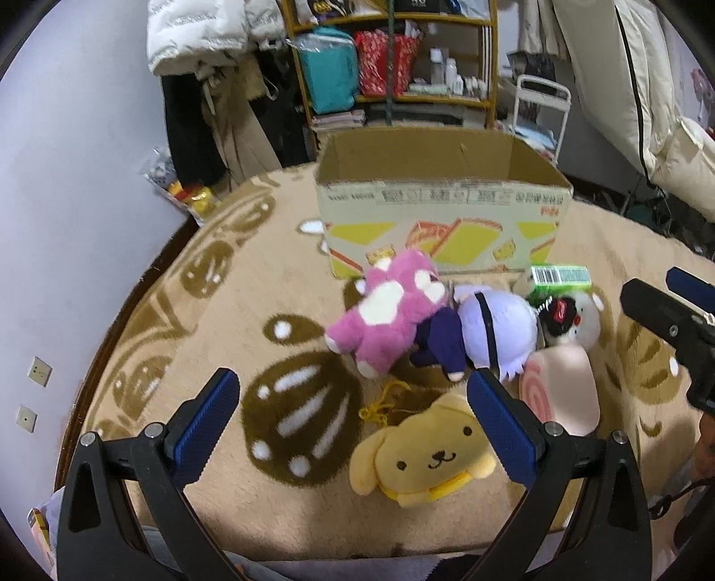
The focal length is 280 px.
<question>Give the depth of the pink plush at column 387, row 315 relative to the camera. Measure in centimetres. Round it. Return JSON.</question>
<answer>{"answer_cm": 22}</answer>
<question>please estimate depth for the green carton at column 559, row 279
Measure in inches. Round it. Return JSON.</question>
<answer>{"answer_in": 8}</answer>
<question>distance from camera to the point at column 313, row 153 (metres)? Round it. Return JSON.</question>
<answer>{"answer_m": 1.00}</answer>
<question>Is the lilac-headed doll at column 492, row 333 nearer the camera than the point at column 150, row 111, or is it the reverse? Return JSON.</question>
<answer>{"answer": "lilac-headed doll at column 492, row 333"}</answer>
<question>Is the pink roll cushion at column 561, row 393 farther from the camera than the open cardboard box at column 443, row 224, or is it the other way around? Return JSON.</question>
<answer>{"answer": "open cardboard box"}</answer>
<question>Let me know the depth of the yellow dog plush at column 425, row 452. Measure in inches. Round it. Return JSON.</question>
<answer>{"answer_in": 6}</answer>
